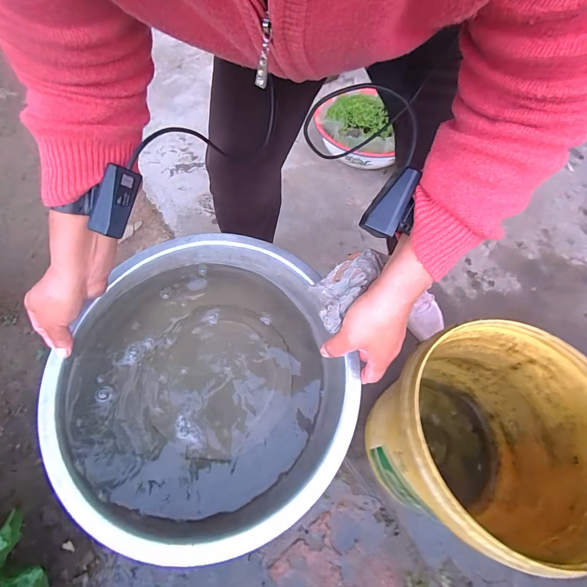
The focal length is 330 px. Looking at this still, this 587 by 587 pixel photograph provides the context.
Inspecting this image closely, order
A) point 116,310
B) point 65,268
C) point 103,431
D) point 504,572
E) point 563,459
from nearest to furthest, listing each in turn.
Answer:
point 65,268 < point 103,431 < point 116,310 < point 563,459 < point 504,572

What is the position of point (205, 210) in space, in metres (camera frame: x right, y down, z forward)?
(-0.298, -0.287, 1.094)

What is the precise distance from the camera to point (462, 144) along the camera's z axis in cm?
26.8

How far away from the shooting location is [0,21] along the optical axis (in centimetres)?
21.8

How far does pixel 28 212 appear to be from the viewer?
110.4 cm

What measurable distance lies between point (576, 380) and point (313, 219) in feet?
2.526

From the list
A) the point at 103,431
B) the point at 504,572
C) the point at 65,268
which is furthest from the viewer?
the point at 504,572

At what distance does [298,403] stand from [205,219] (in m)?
0.781

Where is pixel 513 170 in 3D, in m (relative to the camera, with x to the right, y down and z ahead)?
(0.173, -0.097, 0.254)

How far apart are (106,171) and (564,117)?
0.383 metres

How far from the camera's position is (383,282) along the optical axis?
1.056 ft

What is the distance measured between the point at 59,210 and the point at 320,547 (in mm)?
779

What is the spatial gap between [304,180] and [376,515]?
99.0cm

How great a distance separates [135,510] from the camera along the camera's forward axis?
361 millimetres

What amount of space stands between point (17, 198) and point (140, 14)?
1.310 m

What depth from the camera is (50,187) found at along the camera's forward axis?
0.312 metres

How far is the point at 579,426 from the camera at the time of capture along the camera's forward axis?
55.5 cm

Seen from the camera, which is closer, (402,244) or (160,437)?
(402,244)

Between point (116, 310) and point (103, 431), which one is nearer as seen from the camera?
point (103, 431)

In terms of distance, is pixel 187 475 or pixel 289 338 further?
pixel 289 338

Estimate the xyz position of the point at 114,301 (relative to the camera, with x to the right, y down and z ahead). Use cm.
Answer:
(-24.9, 0.9, 45.7)

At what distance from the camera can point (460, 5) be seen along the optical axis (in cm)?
15.6

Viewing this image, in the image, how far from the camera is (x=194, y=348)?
1.475 feet
